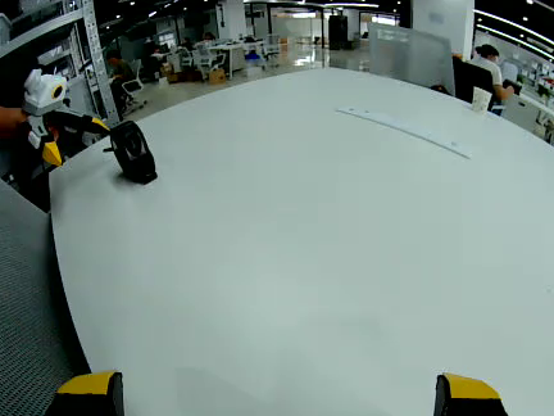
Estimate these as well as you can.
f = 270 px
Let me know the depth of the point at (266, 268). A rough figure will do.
About 223 mm from the camera.
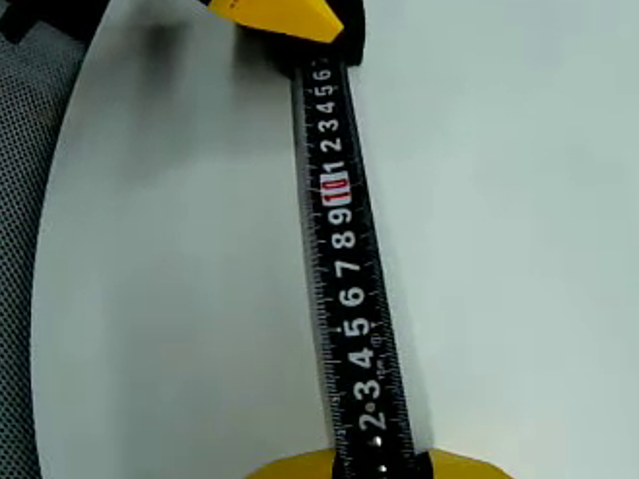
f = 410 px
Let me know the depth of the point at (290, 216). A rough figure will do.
About 159 mm from the camera.
